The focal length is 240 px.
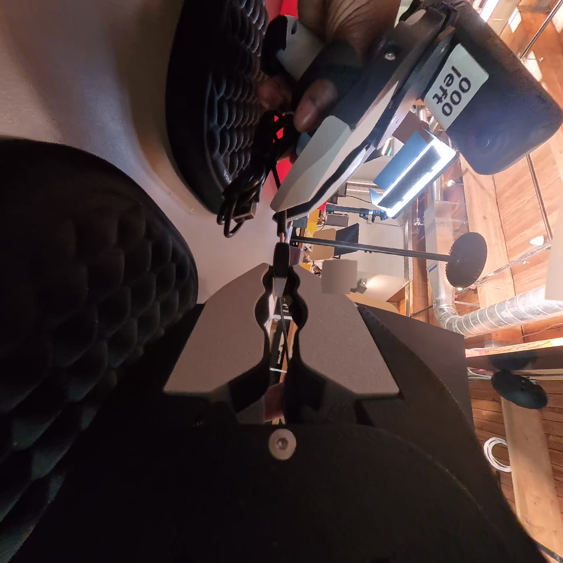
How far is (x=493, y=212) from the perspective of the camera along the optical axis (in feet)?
11.510

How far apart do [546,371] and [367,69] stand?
321.9 cm

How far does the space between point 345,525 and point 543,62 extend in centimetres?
493.9

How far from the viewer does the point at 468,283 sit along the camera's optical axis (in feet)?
5.361

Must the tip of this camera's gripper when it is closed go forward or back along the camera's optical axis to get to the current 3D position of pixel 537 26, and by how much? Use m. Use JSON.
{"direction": "forward", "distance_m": 2.983}

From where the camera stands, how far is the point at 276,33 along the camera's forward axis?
162 mm

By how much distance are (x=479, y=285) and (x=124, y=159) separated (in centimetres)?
395.5

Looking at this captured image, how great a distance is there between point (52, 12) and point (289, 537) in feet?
0.493

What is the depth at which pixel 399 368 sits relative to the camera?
7.1 cm

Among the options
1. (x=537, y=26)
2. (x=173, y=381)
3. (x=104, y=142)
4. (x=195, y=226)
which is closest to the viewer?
(x=173, y=381)

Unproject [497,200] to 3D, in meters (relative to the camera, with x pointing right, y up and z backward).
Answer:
(3.282, 1.232, -3.589)

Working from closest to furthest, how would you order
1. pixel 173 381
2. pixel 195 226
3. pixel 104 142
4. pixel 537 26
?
pixel 173 381 < pixel 104 142 < pixel 195 226 < pixel 537 26

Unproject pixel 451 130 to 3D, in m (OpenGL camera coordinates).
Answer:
(0.124, 0.110, -0.172)

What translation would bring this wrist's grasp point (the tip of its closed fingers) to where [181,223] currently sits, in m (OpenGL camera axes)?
(-0.069, 0.032, -0.019)

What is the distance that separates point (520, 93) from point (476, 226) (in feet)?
14.158

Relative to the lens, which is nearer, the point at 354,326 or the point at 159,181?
the point at 354,326

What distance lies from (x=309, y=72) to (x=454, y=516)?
0.179 metres

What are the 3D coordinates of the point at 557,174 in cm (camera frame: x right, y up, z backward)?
(319.5, 123.9, -273.1)

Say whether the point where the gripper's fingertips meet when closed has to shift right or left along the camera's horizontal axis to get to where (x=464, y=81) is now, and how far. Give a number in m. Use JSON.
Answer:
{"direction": "right", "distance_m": 0.118}

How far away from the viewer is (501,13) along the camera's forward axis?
311.9cm

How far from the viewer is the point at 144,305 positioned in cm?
11.2

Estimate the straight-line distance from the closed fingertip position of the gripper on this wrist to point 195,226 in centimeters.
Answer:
8.4

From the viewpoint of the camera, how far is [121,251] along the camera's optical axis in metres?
0.094

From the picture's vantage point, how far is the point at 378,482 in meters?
0.045

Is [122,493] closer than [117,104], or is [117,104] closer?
[122,493]

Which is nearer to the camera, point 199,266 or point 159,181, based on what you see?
point 159,181

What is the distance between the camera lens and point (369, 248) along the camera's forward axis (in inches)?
69.99
